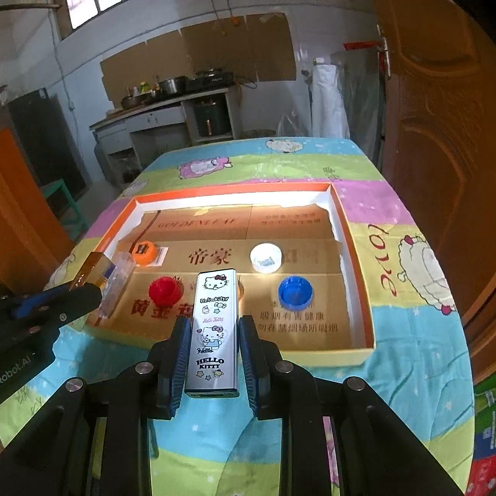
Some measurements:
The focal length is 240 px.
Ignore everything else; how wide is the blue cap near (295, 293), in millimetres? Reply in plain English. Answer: It measures about 31 millimetres.
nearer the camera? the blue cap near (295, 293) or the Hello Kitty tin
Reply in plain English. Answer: The Hello Kitty tin is nearer.
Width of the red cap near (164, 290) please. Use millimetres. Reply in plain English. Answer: My estimate is 31 millimetres.
